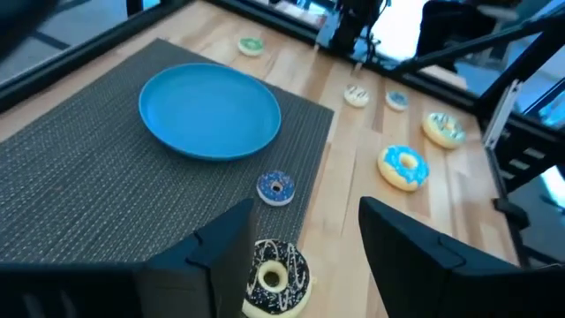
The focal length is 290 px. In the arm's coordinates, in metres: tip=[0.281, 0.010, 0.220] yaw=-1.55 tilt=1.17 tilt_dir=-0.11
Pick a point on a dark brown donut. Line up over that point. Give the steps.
Dark brown donut: at (274, 277)
Where the gripper would land: below the picture
Gap right in the picture ≈ 0.040 m
Gap up in the picture ≈ 0.061 m
Picture right, in the arm's axes = (cos(yaw), sin(yaw)) = (cos(-1.55), sin(-1.55)) = (0.021, -1.000)
Picture up, in the arm's axes = (-sin(yaw), cos(yaw)) = (1.000, 0.021)
Move = gap right · picture right + gap up · picture up = 0.040 · (0.021, -1.000) + 0.061 · (1.000, 0.021) = (0.062, -0.039) m
Target = tip + move = (0.281, 0.010) + (0.062, -0.039) = (0.343, -0.029) m
Length of the move = √(0.062² + (-0.039)²) = 0.073 m
Lined up before the move (within 0.02 m)? 0.073 ≥ 0.02, so no
